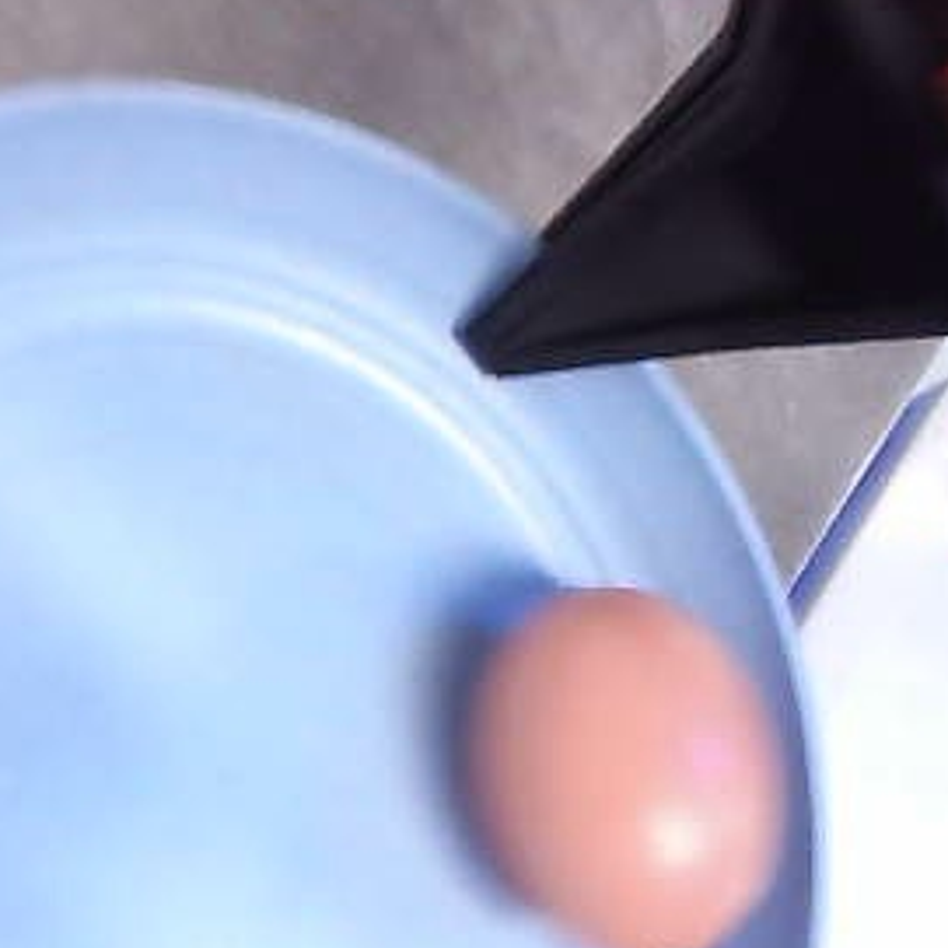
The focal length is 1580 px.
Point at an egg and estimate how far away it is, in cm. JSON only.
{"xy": [631, 799], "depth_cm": 23.3}
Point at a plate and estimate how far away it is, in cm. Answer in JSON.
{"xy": [15, 557], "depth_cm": 24.5}
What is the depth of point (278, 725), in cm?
25.6
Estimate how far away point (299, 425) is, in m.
0.26
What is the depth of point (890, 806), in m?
0.38
